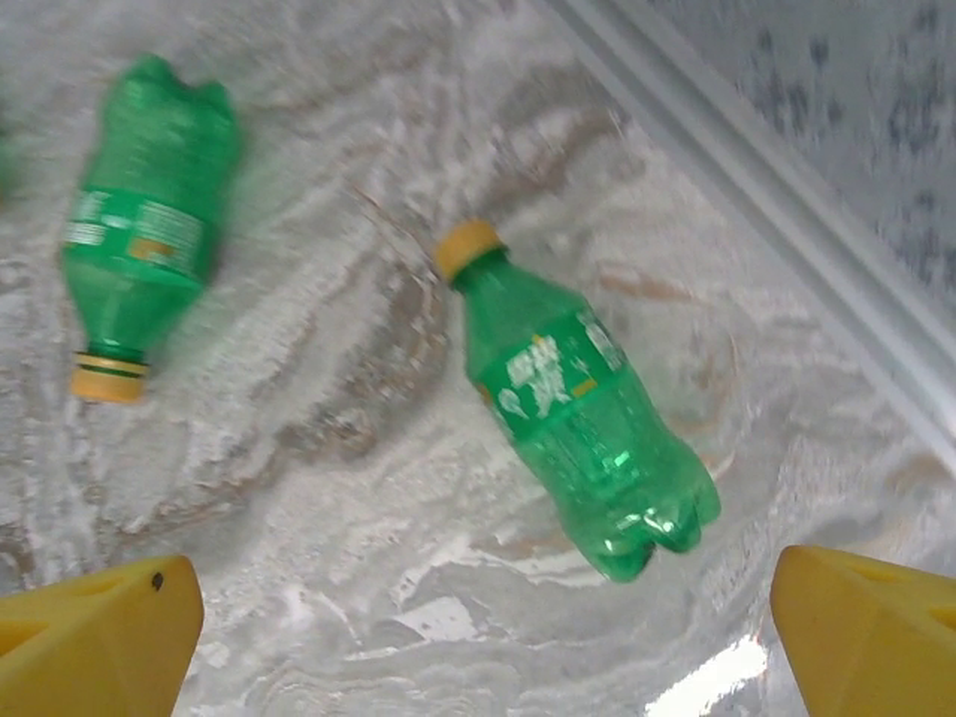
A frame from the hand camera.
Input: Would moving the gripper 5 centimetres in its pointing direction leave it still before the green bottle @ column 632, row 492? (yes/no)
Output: Yes
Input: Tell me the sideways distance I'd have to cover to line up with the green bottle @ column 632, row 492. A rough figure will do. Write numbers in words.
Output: Six centimetres right
